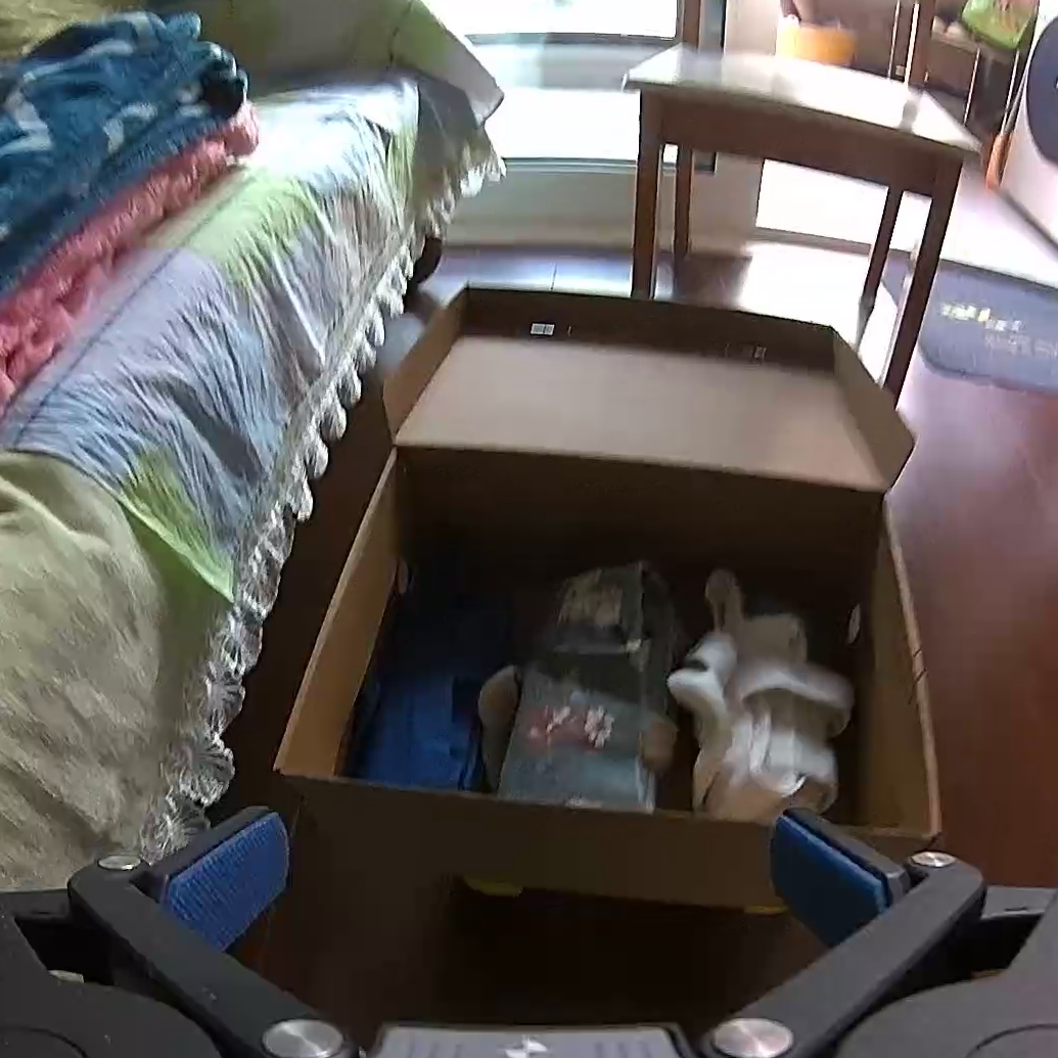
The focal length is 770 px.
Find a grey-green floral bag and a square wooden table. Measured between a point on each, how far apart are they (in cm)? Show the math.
Grey-green floral bag: pixel (592, 698), depth ≈ 45.1 cm
Square wooden table: pixel (796, 126), depth ≈ 68.2 cm
Difference across the image ≈ 66.8 cm
Depth difference = 68.2 - 45.1 = 23.1 cm
Distance = √(difference across the image² + depth difference²) = √(66.8² + 23.1²) = 70.7 cm
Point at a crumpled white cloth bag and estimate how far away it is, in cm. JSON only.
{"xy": [766, 708], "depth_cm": 44.6}
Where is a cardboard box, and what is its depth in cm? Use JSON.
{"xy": [612, 627], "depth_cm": 46.6}
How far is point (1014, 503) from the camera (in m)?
0.879
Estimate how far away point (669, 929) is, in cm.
58.9
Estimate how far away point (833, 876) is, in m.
0.109
